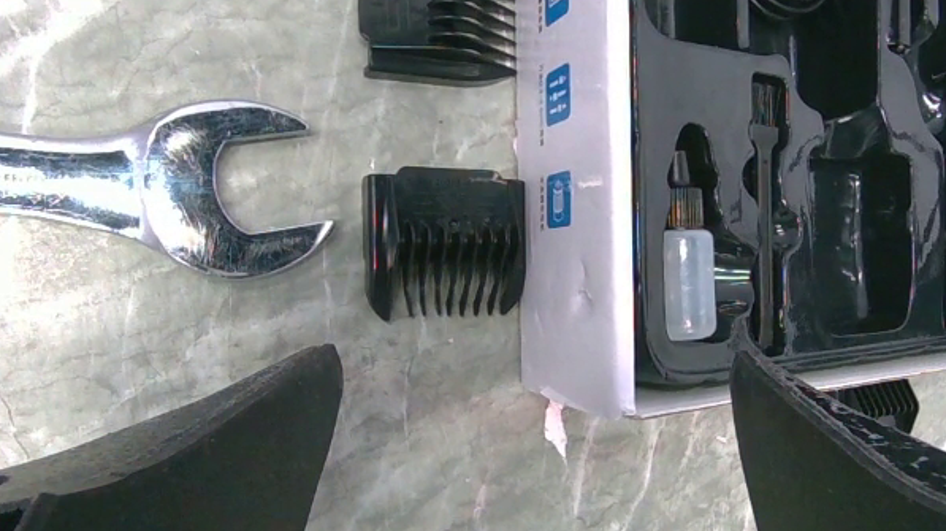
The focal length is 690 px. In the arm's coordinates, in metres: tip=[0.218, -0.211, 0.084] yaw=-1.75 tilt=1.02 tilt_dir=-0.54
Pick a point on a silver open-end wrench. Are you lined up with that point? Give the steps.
Silver open-end wrench: pixel (125, 184)
Going straight down, the gripper lands at: (423, 346)
Gap right in the picture ≈ -0.080 m
Gap up in the picture ≈ 0.041 m
Picture right, in the arm's axes = (cos(yaw), sin(yaw)) = (cos(-1.75), sin(-1.75)) = (-0.178, -0.984)
Picture up, in the arm's axes = (-sin(yaw), cos(yaw)) = (0.984, -0.178)
Move = gap right * picture right + gap up * picture up = -0.080 * (-0.178, -0.984) + 0.041 * (0.984, -0.178) = (0.055, 0.071) m
New position = tip + move = (0.218, -0.211) + (0.055, 0.071) = (0.273, -0.140) m
Distance to move = sqrt(0.055^2 + 0.071^2) = 0.090 m
Lined up (within 0.02 m)? 0.090 >= 0.02, so no
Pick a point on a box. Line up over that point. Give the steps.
Box: pixel (588, 26)
Going straight down, the gripper lands at: (423, 346)
Gap right in the picture ≈ 0.024 m
Gap up in the picture ≈ 0.086 m
Picture right, in the arm's axes = (cos(yaw), sin(yaw)) = (cos(-1.75), sin(-1.75)) = (-0.178, -0.984)
Picture up, in the arm's axes = (-sin(yaw), cos(yaw)) = (0.984, -0.178)
Move = gap right * picture right + gap up * picture up = 0.024 * (-0.178, -0.984) + 0.086 * (0.984, -0.178) = (0.080, -0.039) m
New position = tip + move = (0.218, -0.211) + (0.080, -0.039) = (0.298, -0.250) m
Distance to move = sqrt(0.080^2 + (-0.039)^2) = 0.089 m
Already lined up (within 0.02 m)? 0.089 >= 0.02, so no
